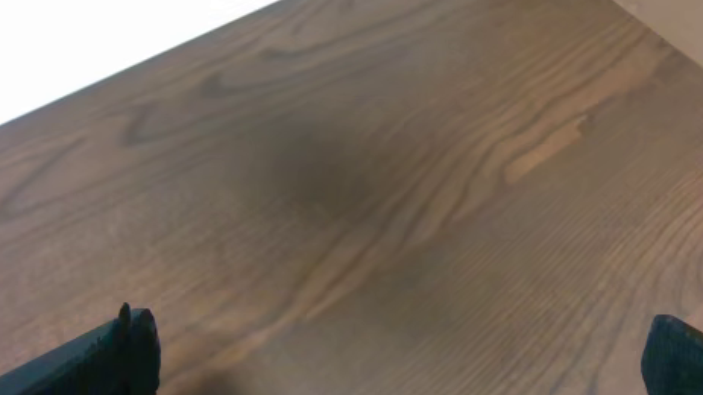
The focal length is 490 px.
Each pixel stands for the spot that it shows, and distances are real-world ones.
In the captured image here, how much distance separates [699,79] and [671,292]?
0.263m

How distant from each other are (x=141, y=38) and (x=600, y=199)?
19.81 inches

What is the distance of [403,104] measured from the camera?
0.515m

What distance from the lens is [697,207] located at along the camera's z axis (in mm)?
436

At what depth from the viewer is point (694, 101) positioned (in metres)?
0.492

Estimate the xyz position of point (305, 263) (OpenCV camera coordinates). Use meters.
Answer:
(-0.038, 0.057, 0.439)

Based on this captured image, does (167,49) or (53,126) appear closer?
(53,126)

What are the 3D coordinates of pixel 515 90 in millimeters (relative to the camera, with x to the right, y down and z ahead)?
(179, -116, 515)

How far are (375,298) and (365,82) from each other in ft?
0.780

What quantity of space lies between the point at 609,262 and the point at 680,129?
0.594 feet

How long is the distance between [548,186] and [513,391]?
191mm

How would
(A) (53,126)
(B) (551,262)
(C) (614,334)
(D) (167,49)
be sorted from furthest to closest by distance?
(D) (167,49), (A) (53,126), (B) (551,262), (C) (614,334)

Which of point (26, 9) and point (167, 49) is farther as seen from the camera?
point (167, 49)

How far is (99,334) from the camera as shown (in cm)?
8.5

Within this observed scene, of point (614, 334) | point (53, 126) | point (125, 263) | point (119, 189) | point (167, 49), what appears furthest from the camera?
point (167, 49)

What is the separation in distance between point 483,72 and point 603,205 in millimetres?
194

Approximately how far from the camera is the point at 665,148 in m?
0.469

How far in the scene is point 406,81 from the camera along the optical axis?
1.738ft

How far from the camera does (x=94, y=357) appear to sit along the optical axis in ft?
0.270

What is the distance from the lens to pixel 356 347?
40.2 cm

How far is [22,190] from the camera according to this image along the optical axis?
0.494 meters

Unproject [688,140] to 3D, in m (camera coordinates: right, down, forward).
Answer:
(0.347, -0.058, 0.470)

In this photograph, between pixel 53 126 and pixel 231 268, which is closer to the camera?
pixel 231 268
